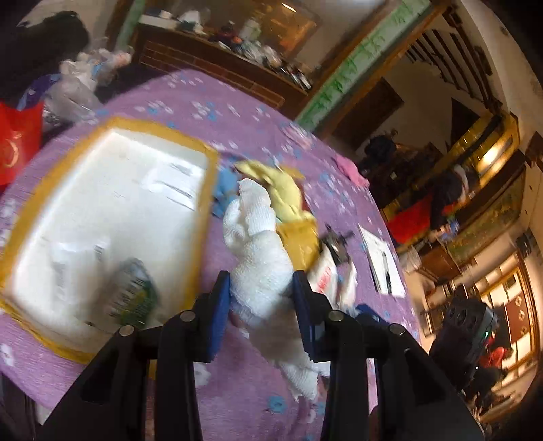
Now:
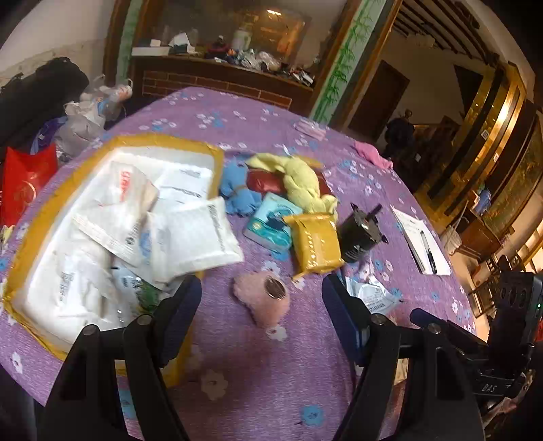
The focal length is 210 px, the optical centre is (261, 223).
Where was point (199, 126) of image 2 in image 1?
[194, 115]
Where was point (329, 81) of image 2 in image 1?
[325, 88]
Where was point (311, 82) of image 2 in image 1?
[307, 87]
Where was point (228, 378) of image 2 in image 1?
[210, 369]
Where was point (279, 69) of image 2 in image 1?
[279, 67]
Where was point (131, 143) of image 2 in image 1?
[127, 126]
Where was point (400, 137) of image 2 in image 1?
[380, 153]
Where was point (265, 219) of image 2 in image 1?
hidden
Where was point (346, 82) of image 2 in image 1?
[341, 93]
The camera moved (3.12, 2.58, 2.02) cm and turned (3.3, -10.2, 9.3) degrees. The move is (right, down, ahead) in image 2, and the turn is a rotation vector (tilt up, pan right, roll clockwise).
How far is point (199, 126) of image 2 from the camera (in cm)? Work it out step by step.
In image 1: (194, 115)
Lens distortion: too large to triangulate
Depth ≈ 41.7 cm
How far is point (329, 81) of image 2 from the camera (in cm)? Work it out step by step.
In image 1: (325, 88)
Lens distortion: too large to triangulate
Depth ≈ 111.5 cm
